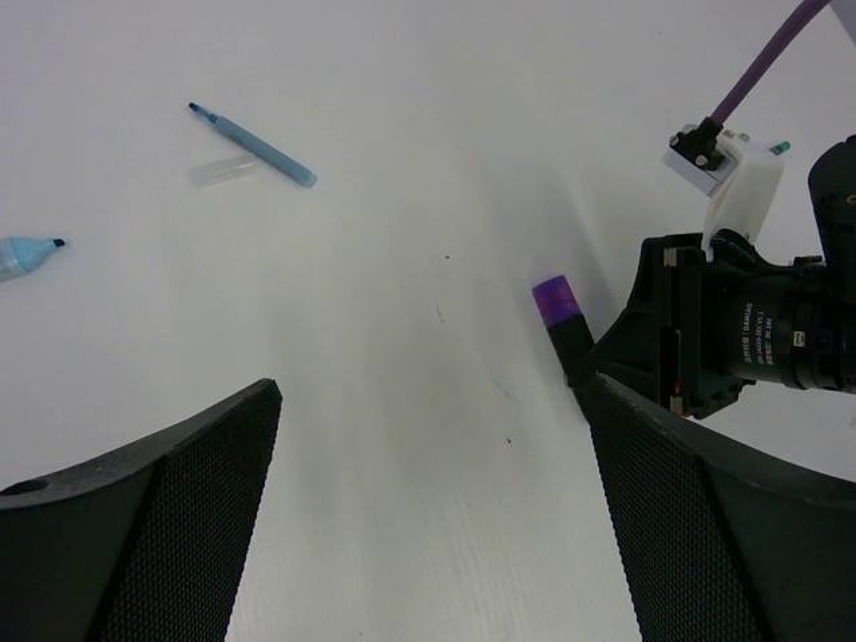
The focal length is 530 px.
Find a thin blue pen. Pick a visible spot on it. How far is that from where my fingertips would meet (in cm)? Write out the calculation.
Where the fingertips would meet: at (429, 388), depth: about 14.9 cm
Thin blue pen: at (250, 141), depth: about 37.2 cm
Ahead = object depth - fingertip depth = 37.2 - 14.9 = 22.3 cm
Right of the fingertips: about -13.0 cm
Down from the fingertips: about -14.8 cm
Total distance = sqrt(ahead^2 + right^2 + down^2) = sqrt(22.3^2 + (-13.0)^2 + (-14.8)^2) = 29.8 cm
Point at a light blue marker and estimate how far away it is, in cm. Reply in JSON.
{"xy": [26, 256], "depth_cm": 31.0}
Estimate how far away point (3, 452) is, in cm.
28.2
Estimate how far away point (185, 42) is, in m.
0.395
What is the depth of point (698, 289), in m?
0.266
